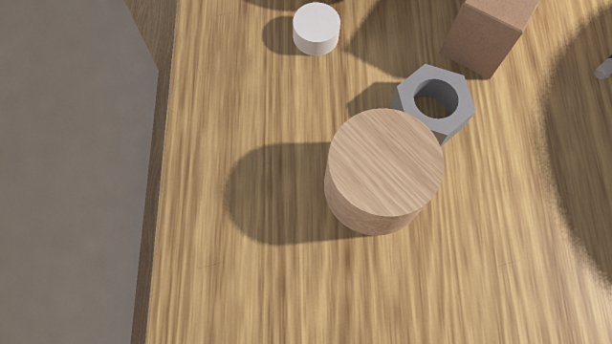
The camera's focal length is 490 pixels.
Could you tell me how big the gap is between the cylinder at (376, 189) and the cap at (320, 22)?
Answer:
Approx. 61 millimetres
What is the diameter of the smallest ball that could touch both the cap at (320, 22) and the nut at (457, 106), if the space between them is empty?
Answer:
Approx. 49 millimetres
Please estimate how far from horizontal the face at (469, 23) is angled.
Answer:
Approx. 90°
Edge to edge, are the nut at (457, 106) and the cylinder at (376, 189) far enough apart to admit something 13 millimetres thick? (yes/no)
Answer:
No
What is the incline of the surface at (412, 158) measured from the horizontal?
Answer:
Approx. 0°
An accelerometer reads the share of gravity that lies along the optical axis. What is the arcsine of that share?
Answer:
Approx. 70°
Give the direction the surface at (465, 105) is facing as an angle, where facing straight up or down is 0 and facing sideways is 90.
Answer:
Approx. 0°
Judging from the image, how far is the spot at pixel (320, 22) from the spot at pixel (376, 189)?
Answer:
Approx. 117 millimetres
